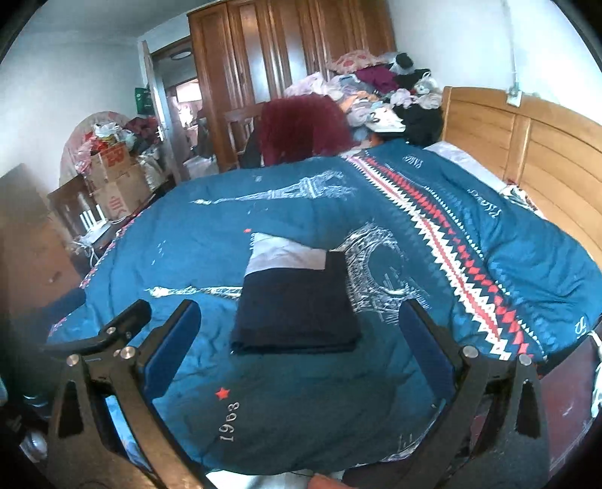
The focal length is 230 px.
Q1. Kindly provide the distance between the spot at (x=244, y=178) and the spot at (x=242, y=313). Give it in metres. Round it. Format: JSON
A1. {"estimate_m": 0.90}

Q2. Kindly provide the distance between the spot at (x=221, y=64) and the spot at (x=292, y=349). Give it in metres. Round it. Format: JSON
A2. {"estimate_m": 2.48}

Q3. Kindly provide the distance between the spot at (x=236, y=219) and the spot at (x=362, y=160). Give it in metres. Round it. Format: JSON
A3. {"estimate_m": 0.76}

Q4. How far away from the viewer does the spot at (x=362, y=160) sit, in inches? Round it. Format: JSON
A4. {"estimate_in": 46}

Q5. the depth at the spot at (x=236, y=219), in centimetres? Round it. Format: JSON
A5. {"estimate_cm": 81}

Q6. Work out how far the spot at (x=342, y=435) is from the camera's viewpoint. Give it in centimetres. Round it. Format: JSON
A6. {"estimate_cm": 24}

